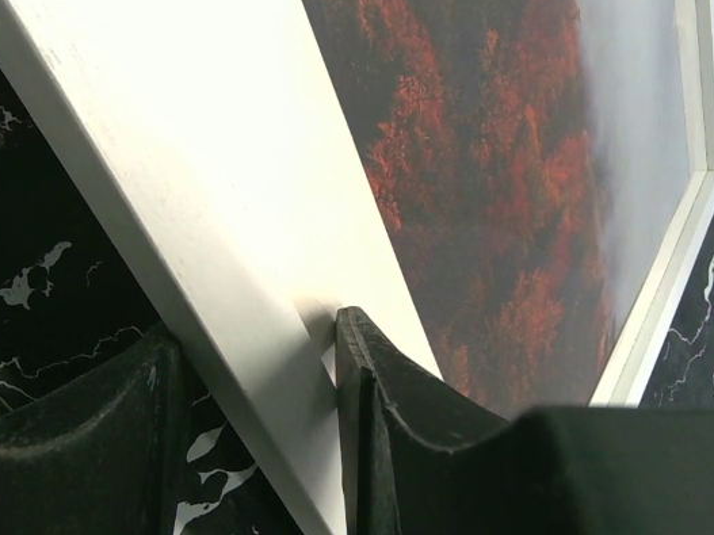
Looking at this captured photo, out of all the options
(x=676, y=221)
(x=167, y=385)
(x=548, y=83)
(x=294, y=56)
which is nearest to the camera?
(x=167, y=385)

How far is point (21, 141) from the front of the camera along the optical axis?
17.3 cm

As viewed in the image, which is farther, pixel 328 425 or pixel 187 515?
pixel 187 515

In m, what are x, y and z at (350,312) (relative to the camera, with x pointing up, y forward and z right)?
(-0.010, 0.140, -0.002)

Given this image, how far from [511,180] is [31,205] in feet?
0.576

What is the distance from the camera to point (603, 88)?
0.302 metres

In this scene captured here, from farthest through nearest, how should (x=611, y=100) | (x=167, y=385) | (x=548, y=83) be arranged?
(x=611, y=100) > (x=548, y=83) > (x=167, y=385)

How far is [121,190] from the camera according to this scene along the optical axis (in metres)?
0.100

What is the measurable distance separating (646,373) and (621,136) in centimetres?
14.0

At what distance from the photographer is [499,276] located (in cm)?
23.7

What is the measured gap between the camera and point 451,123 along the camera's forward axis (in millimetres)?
205

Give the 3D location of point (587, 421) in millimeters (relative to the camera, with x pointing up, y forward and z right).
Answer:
(-9, 36, 13)

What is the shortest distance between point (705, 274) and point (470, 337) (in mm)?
325

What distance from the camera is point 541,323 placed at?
270 mm

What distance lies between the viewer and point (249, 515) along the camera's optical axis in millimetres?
205

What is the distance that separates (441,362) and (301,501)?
3.13 inches

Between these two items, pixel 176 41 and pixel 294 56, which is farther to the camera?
pixel 294 56

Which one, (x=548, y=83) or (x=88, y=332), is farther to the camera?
(x=548, y=83)

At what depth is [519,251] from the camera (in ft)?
0.816

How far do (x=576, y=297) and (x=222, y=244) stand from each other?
223 millimetres

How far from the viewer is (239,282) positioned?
0.405ft

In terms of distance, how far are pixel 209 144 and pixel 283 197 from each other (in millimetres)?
25

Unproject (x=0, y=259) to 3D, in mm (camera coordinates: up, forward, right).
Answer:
(2, 165, -107)
